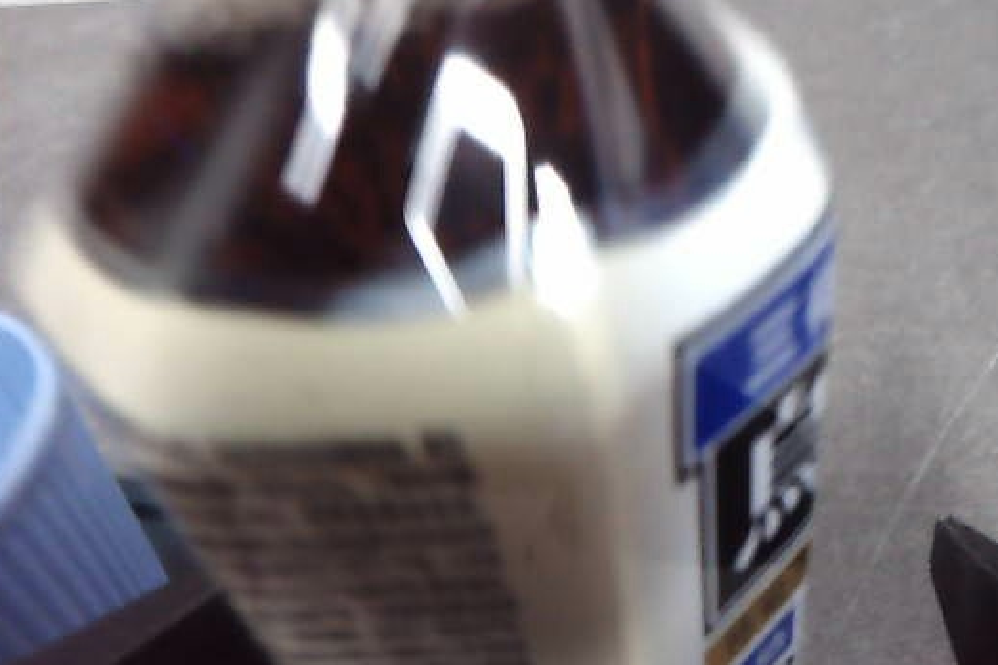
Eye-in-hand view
(1) alignment move for the bottle at (467, 367)? Round it.
Solution: Move the gripper 0.01 m left and 0.05 m up.
